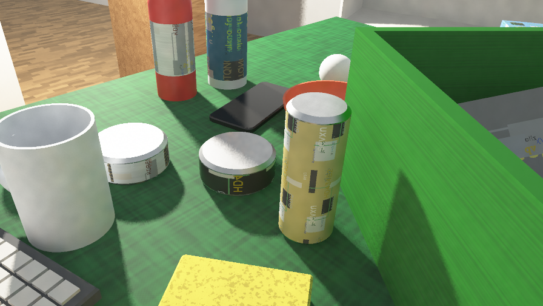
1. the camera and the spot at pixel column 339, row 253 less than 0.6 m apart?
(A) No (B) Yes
(B)
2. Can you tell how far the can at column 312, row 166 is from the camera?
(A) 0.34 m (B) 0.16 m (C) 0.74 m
(A)
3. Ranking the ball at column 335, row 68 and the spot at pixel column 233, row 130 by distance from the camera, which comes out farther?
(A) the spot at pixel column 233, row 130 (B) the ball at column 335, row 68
(B)
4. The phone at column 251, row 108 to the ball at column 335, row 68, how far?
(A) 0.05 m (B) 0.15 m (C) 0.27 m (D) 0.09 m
(B)
